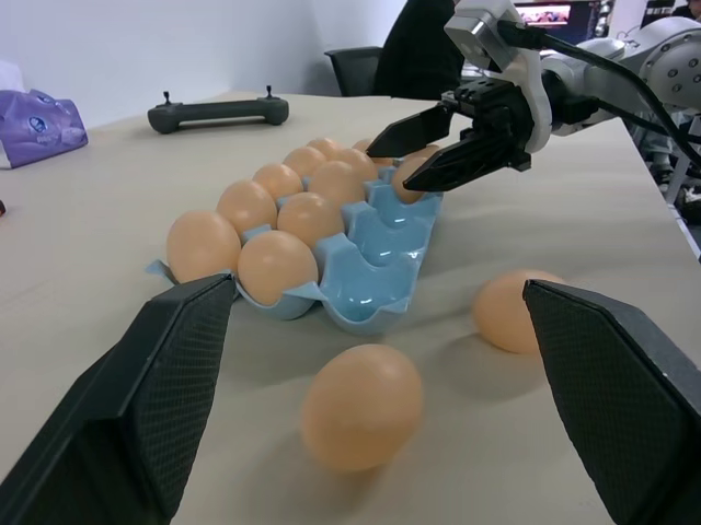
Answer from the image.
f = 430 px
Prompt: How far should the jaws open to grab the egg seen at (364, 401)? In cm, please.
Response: It's about 4.1 centimetres across.

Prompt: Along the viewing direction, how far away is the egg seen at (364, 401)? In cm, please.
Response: Estimated at 13.8 centimetres.

